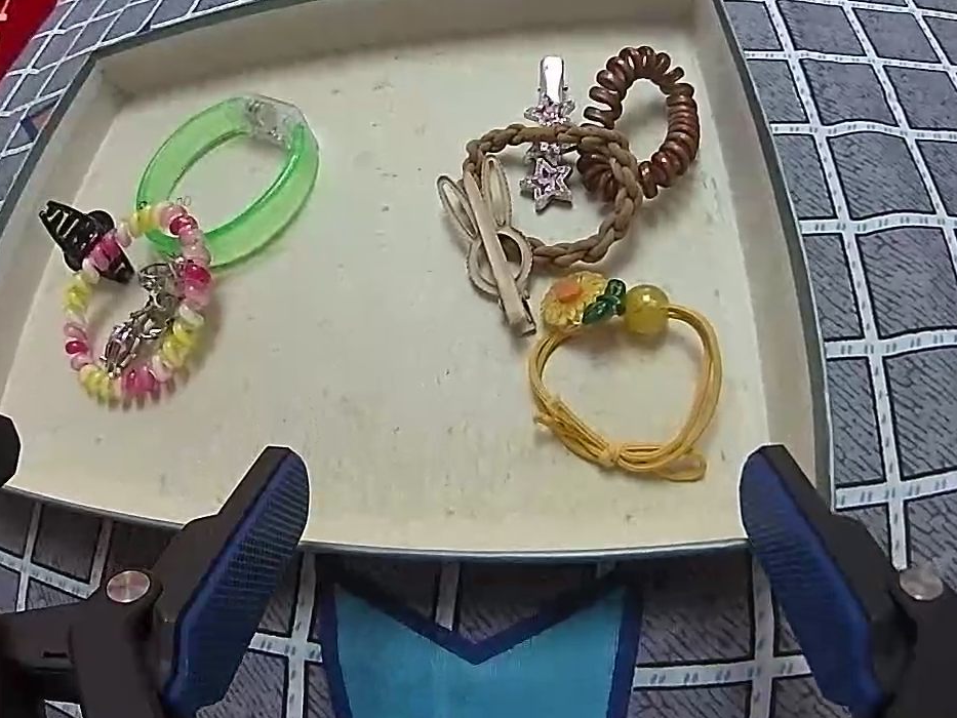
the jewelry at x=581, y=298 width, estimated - 0.05 metres
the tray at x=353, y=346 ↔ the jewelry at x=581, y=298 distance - 0.07 metres
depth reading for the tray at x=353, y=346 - 0.18 metres
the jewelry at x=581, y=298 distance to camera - 0.17 metres
